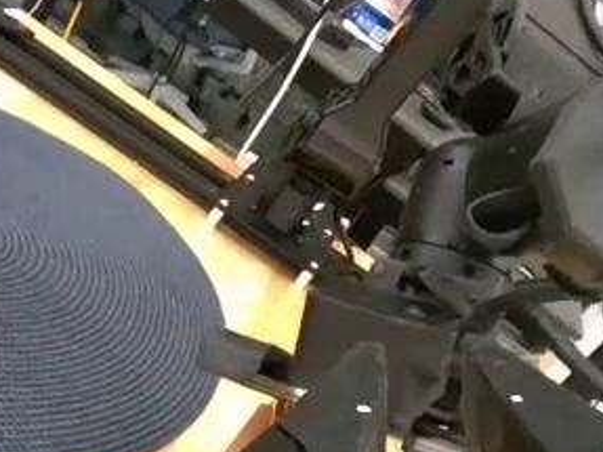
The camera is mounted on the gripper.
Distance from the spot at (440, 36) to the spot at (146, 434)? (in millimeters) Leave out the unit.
377
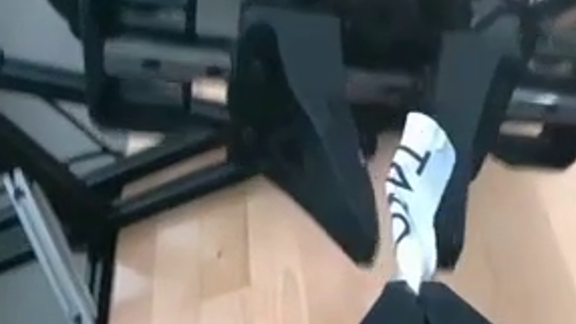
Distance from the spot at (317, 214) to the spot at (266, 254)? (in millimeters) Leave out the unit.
362
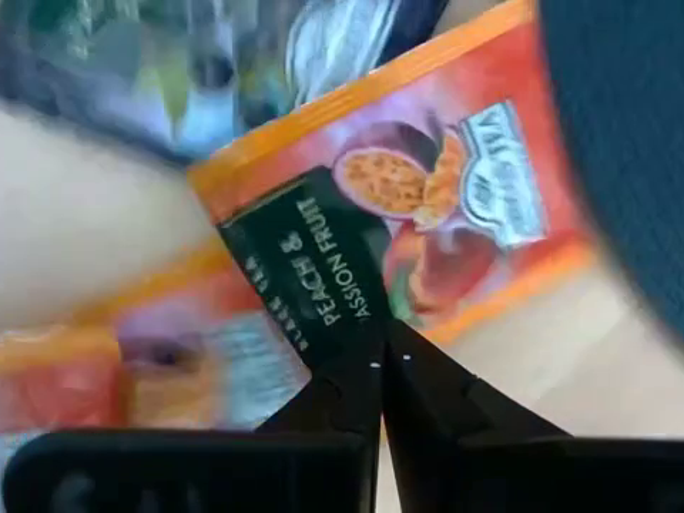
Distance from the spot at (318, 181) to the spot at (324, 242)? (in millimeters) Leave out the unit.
12
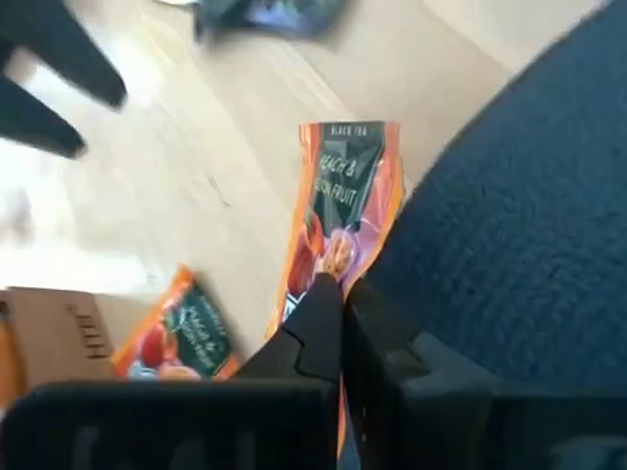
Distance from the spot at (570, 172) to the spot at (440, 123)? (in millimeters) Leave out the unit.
46
